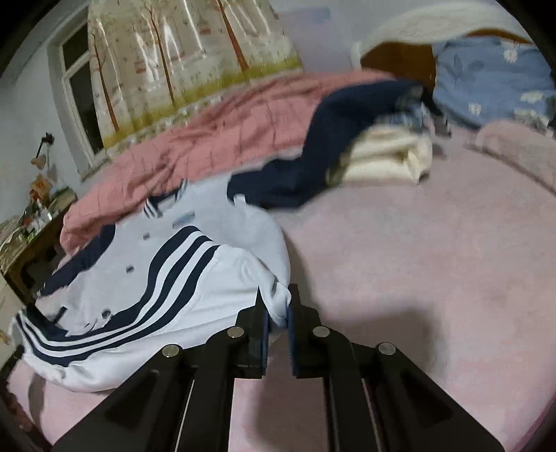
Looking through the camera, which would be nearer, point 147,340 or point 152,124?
point 147,340

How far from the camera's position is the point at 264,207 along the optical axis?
345mm

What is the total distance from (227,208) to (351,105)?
0.948 feet

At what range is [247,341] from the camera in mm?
78

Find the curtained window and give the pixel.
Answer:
[181,59]

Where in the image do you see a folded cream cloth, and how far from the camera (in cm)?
(389,156), 29.5 cm

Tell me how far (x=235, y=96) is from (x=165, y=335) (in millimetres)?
887

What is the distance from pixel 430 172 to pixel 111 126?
158.1 cm

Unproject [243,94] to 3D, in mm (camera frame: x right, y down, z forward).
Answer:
(-142, -583, 745)

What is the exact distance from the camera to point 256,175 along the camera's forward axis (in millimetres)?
471

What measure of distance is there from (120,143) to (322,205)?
137.7 centimetres

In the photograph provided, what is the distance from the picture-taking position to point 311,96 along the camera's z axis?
0.704 metres

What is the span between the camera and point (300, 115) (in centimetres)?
63.3

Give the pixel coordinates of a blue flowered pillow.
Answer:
(493, 79)

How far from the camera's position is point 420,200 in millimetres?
243

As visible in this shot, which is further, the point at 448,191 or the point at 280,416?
the point at 448,191

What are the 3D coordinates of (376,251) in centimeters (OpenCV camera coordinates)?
(10.1, 1.8, 20.2)

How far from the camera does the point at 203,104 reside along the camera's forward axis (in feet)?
3.345

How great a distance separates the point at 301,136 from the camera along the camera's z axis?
606 millimetres

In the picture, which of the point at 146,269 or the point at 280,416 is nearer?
the point at 280,416
